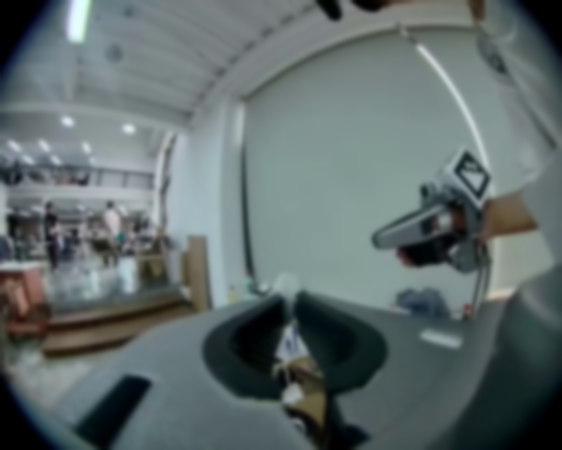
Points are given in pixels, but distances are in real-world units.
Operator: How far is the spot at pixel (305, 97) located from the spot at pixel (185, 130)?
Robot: 195 cm
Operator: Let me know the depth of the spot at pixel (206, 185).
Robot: 132 cm
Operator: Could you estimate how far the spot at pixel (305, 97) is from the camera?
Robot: 92 cm
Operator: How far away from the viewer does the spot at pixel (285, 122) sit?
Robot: 104 cm
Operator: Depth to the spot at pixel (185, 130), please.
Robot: 176 cm
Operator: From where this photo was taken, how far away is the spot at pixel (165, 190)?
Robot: 416 cm
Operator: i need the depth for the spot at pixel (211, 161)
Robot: 128 cm
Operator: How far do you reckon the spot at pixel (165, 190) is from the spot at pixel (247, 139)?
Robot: 468 cm
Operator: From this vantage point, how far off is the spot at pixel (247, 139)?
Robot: 133 cm
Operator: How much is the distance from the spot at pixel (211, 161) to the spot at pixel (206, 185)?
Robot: 24 cm
